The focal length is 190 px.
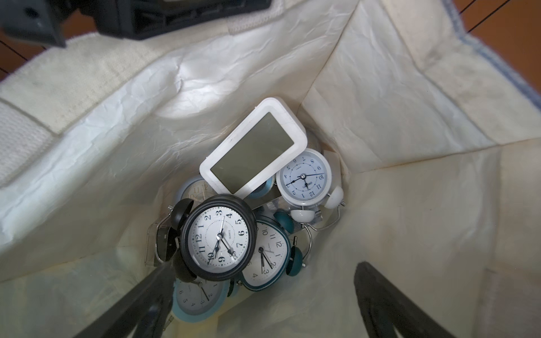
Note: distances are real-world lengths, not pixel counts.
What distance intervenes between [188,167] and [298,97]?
185 millimetres

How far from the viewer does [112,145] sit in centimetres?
13.1

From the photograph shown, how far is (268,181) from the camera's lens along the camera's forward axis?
0.278m

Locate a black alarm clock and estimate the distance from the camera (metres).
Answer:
[218, 237], 0.215 metres

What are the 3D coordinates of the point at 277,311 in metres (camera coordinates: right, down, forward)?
(0.015, 0.168, 0.233)

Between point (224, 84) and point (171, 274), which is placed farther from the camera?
point (224, 84)

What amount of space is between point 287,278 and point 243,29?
0.284m

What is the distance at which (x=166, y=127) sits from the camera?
177mm

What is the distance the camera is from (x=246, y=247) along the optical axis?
21.7 cm

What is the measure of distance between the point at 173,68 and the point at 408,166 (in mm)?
228

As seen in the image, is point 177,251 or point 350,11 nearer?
point 350,11

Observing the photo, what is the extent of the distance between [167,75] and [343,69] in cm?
16.1

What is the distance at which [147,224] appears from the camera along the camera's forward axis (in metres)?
0.281

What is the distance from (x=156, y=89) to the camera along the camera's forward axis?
12.8cm

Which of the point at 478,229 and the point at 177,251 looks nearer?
the point at 478,229

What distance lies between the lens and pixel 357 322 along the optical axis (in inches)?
7.11

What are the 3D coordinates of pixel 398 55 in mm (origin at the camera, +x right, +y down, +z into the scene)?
(96, -74, 136)

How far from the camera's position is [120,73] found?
11.3 cm
